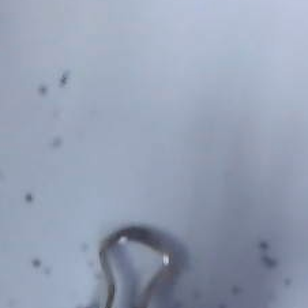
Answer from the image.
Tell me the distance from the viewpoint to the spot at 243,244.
4.8 in
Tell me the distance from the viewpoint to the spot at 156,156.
4.8 in
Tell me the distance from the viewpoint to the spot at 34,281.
4.8 in
